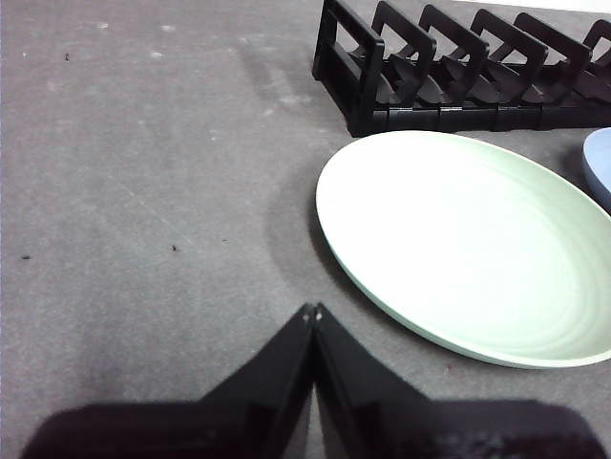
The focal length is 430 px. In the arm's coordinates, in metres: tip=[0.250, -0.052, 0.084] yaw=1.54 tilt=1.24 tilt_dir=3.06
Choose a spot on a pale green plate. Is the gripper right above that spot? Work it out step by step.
Pale green plate: pixel (474, 244)
Where the gripper would land: (285, 433)
Gap right in the image ≈ 0.116 m
Gap up in the image ≈ 0.127 m
Image right, in the arm's axes = (cos(yaw), sin(yaw)) = (cos(1.54), sin(1.54)) = (0.031, 1.000)
Image up, in the arm's axes = (-sin(yaw), cos(yaw)) = (-1.000, 0.031)
Move = gap right × image right + gap up × image up = 0.116 × (0.031, 1.000) + 0.127 × (-1.000, 0.031) = (-0.123, 0.120) m
Target = tip + move = (0.250, -0.052) + (-0.123, 0.120) = (0.127, 0.068) m
Distance to move = √((-0.123)² + 0.120²) = 0.172 m
Lined up (within 0.02 m)? 0.172 ≥ 0.02, so no
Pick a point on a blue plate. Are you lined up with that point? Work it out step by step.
Blue plate: pixel (597, 145)
Where the gripper would land: (285, 433)
Gap right in the image ≈ 0.259 m
Gap up in the image ≈ 0.256 m
Image right, in the arm's axes = (cos(yaw), sin(yaw)) = (cos(1.54), sin(1.54)) = (0.031, 1.000)
Image up, in the arm's axes = (-sin(yaw), cos(yaw)) = (-1.000, 0.031)
Move = gap right × image right + gap up × image up = 0.259 × (0.031, 1.000) + 0.256 × (-1.000, 0.031) = (-0.248, 0.267) m
Target = tip + move = (0.250, -0.052) + (-0.248, 0.267) = (0.002, 0.215) m
Distance to move = √((-0.248)² + 0.267²) = 0.364 m
Lined up (within 0.02 m)? 0.364 ≥ 0.02, so no
